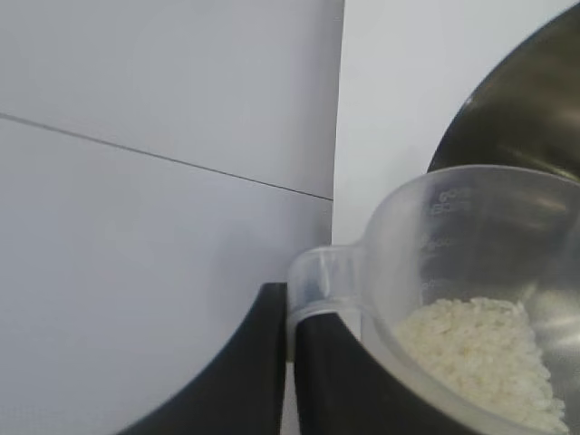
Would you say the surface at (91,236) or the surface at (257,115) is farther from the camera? The surface at (257,115)
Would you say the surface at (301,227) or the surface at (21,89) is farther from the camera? The surface at (301,227)
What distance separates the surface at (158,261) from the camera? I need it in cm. 44.9 cm
